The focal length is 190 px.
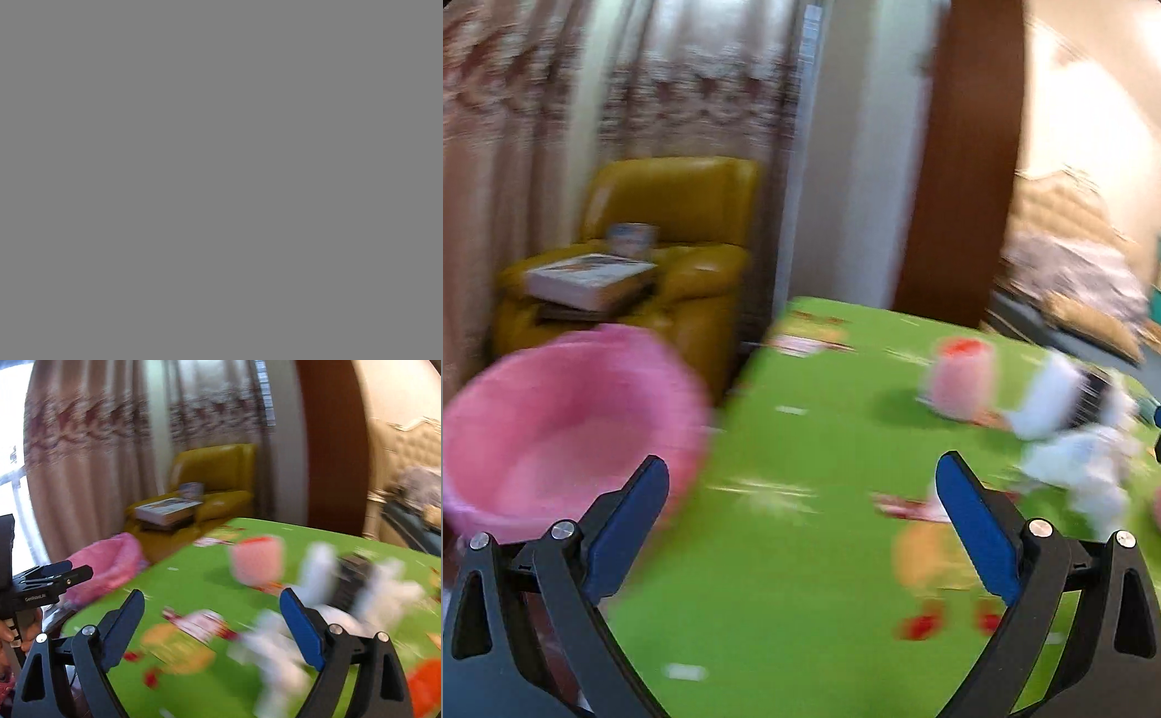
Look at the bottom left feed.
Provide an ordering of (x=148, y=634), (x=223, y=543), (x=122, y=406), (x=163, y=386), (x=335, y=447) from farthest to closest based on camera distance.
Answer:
(x=163, y=386) → (x=122, y=406) → (x=335, y=447) → (x=223, y=543) → (x=148, y=634)

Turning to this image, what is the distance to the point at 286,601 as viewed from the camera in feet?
0.344

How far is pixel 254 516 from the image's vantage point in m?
1.860

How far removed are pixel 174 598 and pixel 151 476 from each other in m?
1.595

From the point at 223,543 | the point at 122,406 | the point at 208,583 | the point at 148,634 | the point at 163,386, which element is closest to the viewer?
the point at 148,634

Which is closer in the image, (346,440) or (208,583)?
(208,583)

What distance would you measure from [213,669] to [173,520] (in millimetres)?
1074

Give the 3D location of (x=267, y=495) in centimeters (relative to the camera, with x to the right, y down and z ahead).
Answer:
(44.5, -41.8, 172.7)

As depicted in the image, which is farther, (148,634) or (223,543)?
(223,543)

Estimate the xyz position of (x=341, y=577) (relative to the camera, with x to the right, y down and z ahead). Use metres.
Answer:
(0.152, 0.047, 0.198)

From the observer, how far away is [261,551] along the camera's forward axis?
0.973ft

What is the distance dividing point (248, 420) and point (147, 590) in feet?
5.750

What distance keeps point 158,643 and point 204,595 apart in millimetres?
116

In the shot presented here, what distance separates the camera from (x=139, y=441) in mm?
1453

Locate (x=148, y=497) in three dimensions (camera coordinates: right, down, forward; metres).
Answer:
(-0.687, -0.402, 1.688)

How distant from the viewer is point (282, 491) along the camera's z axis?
151.3 centimetres

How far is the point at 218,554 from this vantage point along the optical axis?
43.3 centimetres

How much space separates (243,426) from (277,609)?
1.779m

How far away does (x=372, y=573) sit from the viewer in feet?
0.570

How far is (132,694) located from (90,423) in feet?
5.396

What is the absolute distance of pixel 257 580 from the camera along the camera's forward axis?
0.303 meters

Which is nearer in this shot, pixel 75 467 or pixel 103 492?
pixel 75 467

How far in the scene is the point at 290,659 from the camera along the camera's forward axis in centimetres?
13.5
